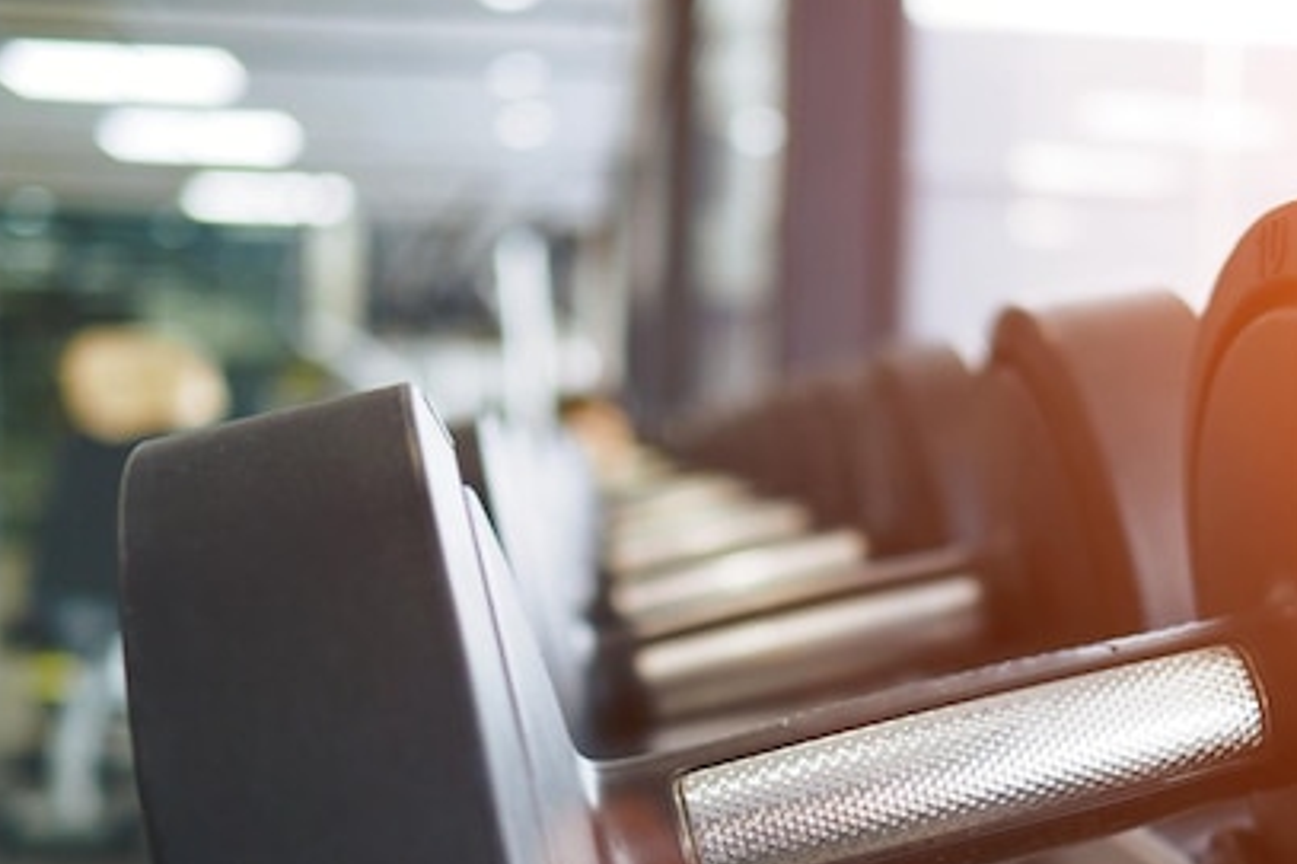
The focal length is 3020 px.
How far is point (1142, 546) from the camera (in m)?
0.657
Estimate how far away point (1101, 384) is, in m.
0.665
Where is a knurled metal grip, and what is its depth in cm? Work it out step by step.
Location: (970, 769)
Edge pixels: (689, 840), (1257, 699)
Apparent span = sqrt((1257 - 689)^2 + (840 - 699)^2) = 585 px
Actual span: about 10.4 cm
Distance from the camera = focal length * actual span / apparent span = 3020 * 10.4 / 585 = 53.7 cm
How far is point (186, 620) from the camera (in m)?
0.468
